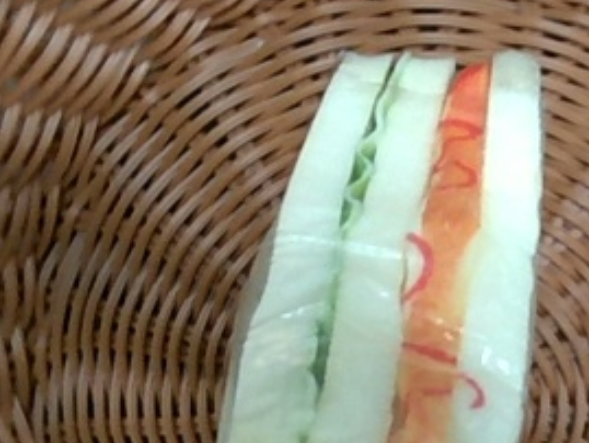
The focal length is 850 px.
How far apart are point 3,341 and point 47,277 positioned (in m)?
0.020

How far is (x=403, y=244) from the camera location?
0.144 meters

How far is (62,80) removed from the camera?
0.213m

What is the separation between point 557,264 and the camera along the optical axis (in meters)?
0.213

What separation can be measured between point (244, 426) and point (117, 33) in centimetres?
11.3

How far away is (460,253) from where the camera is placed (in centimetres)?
14.2

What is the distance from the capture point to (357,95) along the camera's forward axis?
0.162 m

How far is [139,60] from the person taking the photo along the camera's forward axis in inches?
8.75

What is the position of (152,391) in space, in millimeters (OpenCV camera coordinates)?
(-38, 46, 234)

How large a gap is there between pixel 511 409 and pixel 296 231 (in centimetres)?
4.7

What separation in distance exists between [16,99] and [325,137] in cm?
8.6

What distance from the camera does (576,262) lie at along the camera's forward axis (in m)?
0.212

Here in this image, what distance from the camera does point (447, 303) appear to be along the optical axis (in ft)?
0.456

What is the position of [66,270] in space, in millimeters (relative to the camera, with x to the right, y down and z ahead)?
(-59, 14, 236)

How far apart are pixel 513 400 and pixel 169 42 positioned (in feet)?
0.430

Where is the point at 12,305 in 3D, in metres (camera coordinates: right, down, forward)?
(-0.073, 0.023, 0.233)

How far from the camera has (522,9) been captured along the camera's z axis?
212 millimetres
